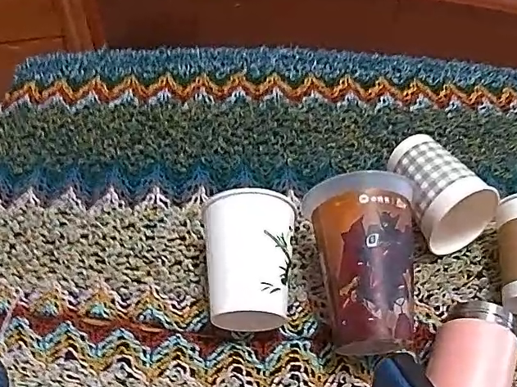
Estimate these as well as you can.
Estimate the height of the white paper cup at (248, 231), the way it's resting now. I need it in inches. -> It stands 2.7 inches high.
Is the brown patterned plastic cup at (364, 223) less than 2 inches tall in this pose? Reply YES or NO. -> NO.
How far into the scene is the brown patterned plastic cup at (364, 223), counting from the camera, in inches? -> Estimated at 12.7 inches.
